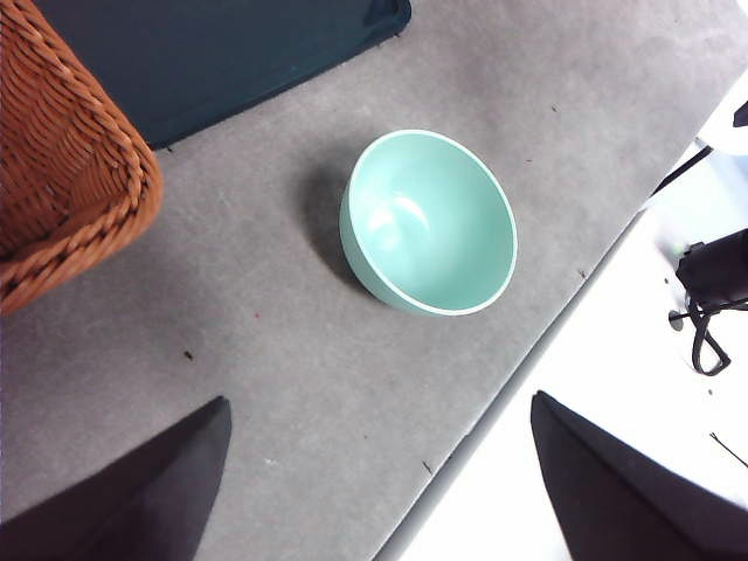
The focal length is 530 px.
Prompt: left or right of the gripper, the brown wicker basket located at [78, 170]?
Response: Confirmed: left.

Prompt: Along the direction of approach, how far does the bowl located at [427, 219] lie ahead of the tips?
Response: That'd be 26.2 centimetres.

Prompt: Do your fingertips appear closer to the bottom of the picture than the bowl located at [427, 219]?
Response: Yes.

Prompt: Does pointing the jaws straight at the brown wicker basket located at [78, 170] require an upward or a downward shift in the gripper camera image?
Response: Go up to aim at the brown wicker basket located at [78, 170].

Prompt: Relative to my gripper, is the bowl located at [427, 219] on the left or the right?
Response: I'd say right.

